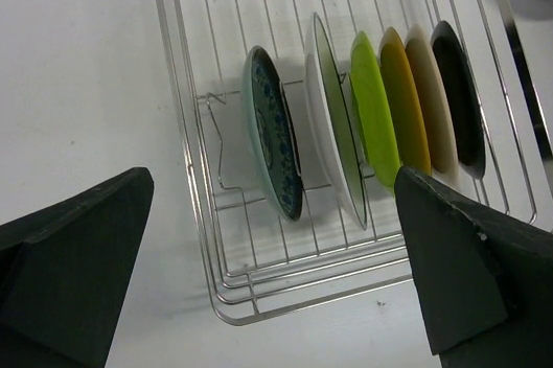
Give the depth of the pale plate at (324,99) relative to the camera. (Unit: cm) 26.9 centimeters or so.
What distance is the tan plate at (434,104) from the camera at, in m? Close to 0.304 meters.
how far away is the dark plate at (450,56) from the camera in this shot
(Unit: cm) Looks like 33.5 centimeters.
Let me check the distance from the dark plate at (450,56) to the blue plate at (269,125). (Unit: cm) ~16.7 centimeters
